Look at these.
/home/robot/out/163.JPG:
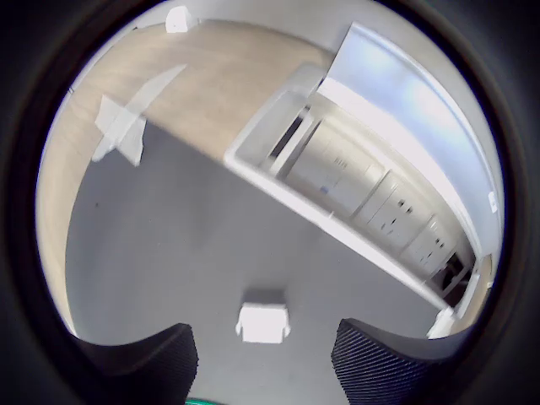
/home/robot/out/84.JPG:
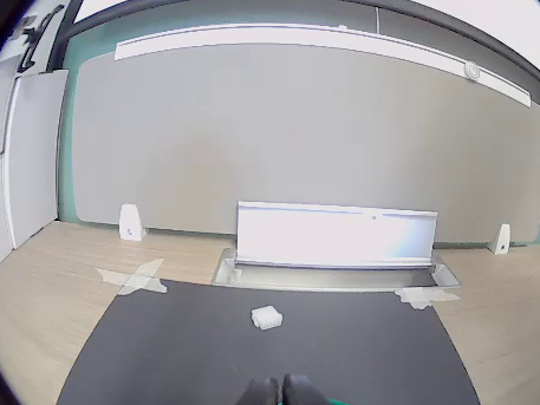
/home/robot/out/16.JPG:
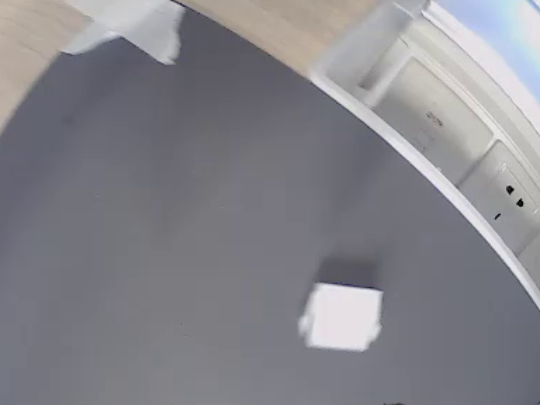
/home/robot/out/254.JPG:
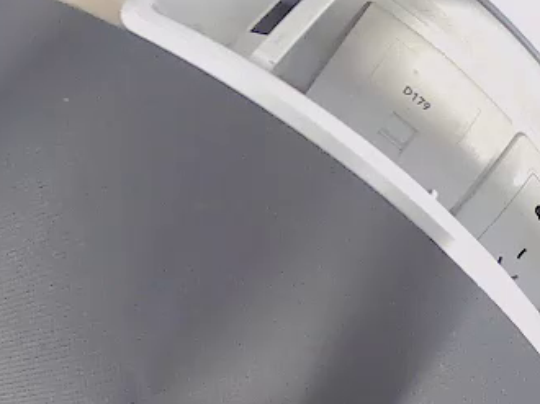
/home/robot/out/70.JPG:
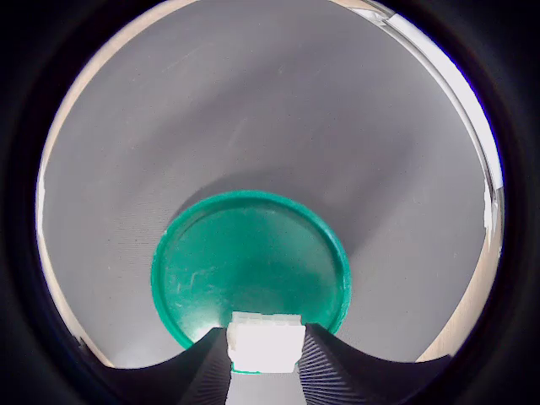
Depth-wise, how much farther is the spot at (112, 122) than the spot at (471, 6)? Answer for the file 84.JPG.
approximately 6.5 inches

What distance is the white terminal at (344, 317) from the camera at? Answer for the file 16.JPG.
approximately 5.7 inches

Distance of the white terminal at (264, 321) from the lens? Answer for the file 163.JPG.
approximately 4.7 inches

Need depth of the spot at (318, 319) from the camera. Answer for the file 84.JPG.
approximately 13.7 inches

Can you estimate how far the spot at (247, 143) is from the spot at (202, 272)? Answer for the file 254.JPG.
approximately 0.9 inches

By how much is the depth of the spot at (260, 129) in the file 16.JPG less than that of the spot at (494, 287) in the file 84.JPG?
8.9 inches

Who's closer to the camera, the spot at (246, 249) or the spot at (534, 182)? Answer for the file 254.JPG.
the spot at (246, 249)

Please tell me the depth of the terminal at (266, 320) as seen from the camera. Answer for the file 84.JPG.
approximately 13.1 inches

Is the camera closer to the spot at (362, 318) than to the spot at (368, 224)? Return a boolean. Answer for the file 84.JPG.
true

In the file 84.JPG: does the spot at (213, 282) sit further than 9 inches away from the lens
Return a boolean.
true

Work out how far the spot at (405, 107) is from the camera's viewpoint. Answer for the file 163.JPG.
approximately 4.9 inches

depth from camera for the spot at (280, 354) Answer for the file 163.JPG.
approximately 5.0 inches

